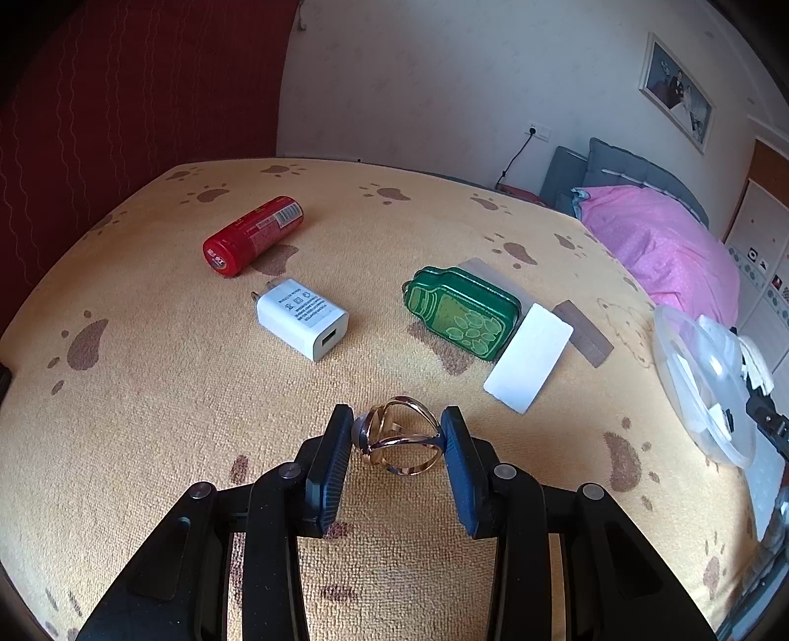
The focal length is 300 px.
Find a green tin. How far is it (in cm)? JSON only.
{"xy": [458, 305], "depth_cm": 16.5}
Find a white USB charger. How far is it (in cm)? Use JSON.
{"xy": [291, 310], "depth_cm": 15.1}
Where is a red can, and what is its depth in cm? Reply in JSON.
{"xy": [245, 239], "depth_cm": 18.5}
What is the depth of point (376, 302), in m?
0.20
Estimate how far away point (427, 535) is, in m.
0.11
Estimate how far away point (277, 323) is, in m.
0.15
